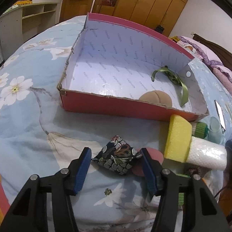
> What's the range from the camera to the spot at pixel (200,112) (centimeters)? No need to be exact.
~20 cm
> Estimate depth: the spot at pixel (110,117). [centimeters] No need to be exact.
~16 cm
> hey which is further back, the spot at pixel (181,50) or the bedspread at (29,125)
the spot at pixel (181,50)
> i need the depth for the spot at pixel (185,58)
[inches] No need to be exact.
~9 in
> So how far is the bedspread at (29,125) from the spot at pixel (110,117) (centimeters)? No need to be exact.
~11 cm
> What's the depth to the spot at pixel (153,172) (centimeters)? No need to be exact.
~7 cm
